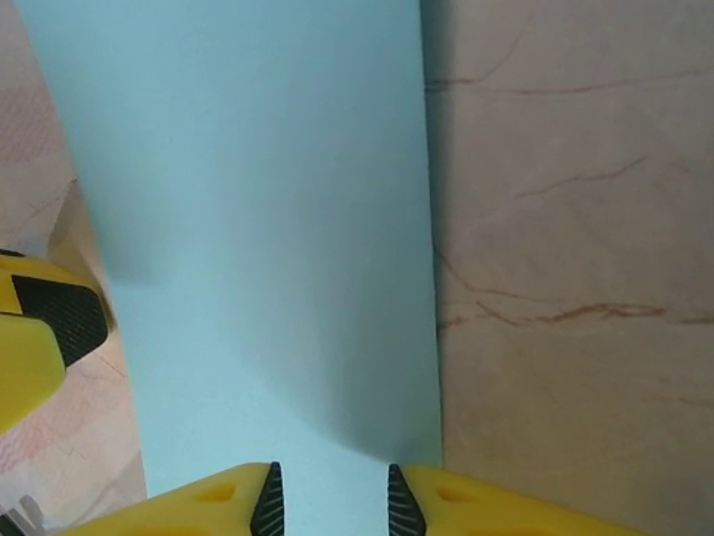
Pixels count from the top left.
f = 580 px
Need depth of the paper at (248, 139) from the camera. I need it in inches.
About 3.4 in.
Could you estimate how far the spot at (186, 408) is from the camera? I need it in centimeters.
About 13.8 cm.
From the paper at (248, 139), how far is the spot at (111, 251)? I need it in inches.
About 2.5 in.
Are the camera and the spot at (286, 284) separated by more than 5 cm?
Yes.
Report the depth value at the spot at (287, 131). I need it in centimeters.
About 8.0 cm.
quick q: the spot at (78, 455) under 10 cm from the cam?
No.
